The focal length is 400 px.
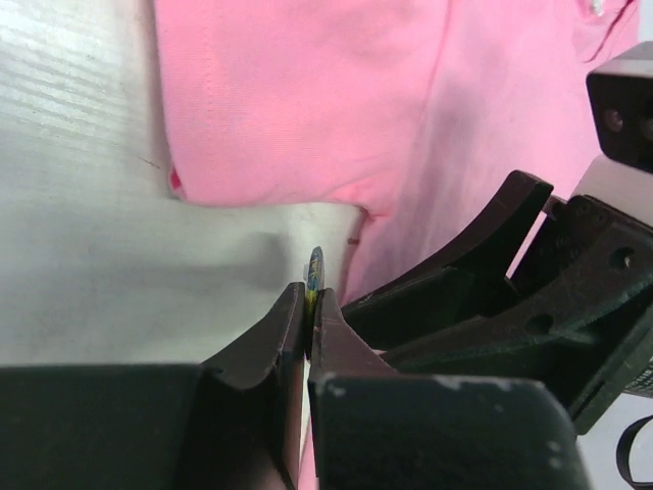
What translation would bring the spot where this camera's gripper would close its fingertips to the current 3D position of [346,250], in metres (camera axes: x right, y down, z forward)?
(0.016, -0.017, 0.052)

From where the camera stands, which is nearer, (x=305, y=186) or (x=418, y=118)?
(x=305, y=186)

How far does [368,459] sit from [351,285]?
0.585 feet

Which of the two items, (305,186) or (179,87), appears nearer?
(179,87)

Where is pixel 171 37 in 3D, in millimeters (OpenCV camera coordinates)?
(-45, -62, 117)

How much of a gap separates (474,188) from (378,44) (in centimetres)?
13.4

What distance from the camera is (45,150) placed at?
0.108 m

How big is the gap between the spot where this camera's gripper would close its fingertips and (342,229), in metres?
0.056

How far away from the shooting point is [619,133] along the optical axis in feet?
0.521

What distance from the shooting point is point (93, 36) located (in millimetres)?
109

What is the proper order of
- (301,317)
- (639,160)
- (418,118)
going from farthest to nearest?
(418,118) > (639,160) > (301,317)

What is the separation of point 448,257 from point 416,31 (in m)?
0.108

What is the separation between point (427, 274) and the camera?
0.597 ft

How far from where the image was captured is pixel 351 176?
0.606 feet

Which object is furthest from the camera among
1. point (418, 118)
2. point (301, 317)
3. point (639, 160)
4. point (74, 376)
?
point (418, 118)

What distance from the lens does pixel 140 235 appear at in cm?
13.2

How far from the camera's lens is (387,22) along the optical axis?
0.173 meters

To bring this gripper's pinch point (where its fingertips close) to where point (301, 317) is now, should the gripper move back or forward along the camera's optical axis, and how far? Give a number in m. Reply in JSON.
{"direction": "back", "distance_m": 0.038}

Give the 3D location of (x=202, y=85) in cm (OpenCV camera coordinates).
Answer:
(-3.9, -5.3, 12.8)

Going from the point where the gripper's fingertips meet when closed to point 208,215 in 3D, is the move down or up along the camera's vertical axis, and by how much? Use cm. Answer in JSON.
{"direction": "up", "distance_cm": 2.9}

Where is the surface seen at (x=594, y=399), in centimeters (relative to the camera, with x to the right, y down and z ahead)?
(9.8, 5.5, 14.4)

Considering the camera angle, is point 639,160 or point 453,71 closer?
point 639,160

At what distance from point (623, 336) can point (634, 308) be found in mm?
10

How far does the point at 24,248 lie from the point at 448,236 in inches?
8.90

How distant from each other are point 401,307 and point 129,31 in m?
0.147

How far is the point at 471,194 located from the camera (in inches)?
10.67

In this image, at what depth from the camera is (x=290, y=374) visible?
0.081m
